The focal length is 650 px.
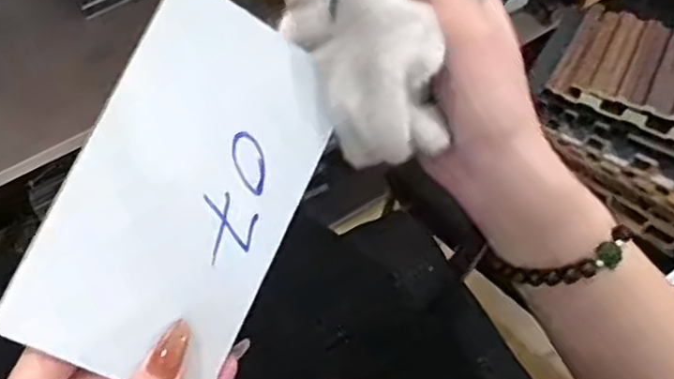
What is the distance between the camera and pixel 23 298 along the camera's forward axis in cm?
21.7

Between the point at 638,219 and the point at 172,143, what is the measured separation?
0.55 m

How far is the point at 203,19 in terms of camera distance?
0.24 metres

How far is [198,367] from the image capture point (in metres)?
0.26

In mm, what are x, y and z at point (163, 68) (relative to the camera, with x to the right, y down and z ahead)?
(-66, -46, 238)

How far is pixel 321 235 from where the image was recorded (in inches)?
26.23

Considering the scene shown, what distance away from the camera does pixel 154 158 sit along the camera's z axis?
0.24 meters

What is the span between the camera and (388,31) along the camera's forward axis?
24.5cm

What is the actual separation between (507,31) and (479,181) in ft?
0.21

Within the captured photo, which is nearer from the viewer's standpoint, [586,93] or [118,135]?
[118,135]

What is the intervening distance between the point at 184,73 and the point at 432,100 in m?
0.11

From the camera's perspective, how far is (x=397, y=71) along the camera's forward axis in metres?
0.25

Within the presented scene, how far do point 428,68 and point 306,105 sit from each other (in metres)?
0.05

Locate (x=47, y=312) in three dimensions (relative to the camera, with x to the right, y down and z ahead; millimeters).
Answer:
(-103, 44, 222)

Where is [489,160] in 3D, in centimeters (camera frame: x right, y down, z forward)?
(6.3, -1.3, 29.3)

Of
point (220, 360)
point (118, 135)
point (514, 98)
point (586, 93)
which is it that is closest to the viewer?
point (118, 135)

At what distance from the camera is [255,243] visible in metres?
0.26

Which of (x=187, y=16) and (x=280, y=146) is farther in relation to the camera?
(x=280, y=146)

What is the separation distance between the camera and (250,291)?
0.26 m

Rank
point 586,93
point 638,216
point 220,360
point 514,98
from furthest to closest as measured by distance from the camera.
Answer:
1. point 638,216
2. point 586,93
3. point 514,98
4. point 220,360

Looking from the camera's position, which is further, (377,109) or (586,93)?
(586,93)

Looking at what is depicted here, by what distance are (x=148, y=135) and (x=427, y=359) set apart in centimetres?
47.6

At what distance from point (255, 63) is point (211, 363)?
120mm
